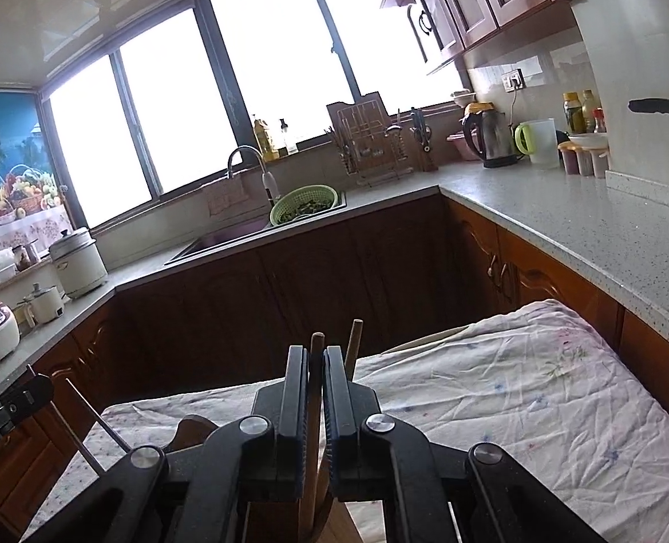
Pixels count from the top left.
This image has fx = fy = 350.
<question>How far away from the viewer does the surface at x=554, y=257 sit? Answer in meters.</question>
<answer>about 0.517 m</answer>
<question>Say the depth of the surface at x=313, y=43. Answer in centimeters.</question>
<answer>about 169.0 cm</answer>
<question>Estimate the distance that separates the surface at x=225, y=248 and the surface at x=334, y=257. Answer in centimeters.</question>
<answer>about 41.8 cm</answer>
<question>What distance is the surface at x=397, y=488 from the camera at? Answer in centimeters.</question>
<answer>about 5.7 cm</answer>
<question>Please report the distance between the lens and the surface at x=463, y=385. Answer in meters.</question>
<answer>about 0.378 m</answer>
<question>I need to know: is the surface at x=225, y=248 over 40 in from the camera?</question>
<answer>yes</answer>
